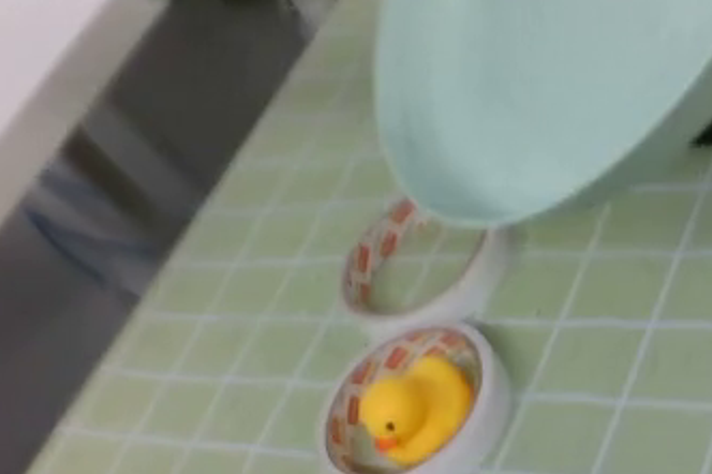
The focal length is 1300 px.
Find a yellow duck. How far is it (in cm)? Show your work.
Location: (412, 412)
Edge pixels: (373, 437), (466, 380)
Size in the image = sqrt((466 - 373)^2 + (437 - 380)^2) = 109 px
Actual size ≈ 4.8 cm
Depth = focal length * actual size / size in the image = 1300 * 4.8 / 109 = 57.2 cm
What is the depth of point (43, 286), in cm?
137.5
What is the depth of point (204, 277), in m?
0.742
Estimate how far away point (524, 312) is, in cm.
60.3
